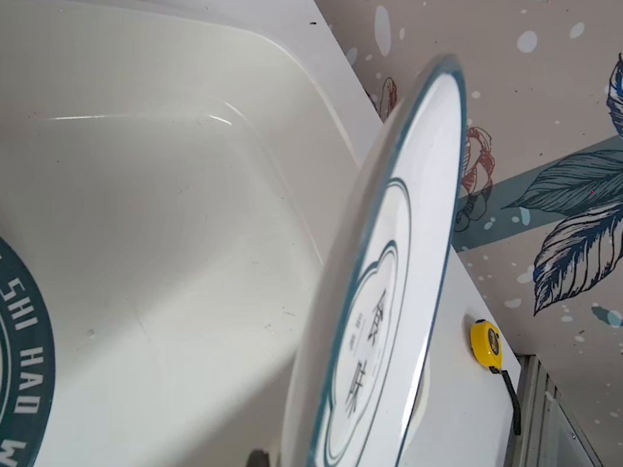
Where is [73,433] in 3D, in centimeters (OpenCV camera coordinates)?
(-14.1, 11.0, 22.3)

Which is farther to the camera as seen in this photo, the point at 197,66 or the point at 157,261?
the point at 197,66

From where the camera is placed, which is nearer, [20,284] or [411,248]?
[411,248]

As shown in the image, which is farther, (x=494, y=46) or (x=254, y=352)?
(x=494, y=46)

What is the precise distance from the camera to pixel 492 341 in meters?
0.589

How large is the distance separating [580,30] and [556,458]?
22.89 inches

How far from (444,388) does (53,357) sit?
0.449 meters

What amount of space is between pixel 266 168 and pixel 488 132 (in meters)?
0.382

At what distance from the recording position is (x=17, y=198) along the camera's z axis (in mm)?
238

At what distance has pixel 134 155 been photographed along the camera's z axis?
0.993ft

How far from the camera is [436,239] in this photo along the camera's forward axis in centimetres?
16.6

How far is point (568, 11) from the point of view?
0.510m

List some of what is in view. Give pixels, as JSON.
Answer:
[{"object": "tilted plate", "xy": [383, 292]}]

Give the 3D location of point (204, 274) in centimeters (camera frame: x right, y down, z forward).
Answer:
(-8.7, 3.1, 31.6)

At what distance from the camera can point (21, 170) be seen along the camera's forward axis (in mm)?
243

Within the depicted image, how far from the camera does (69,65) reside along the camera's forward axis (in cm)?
24.5

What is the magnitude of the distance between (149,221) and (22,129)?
0.323 feet

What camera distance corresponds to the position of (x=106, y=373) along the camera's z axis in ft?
0.805
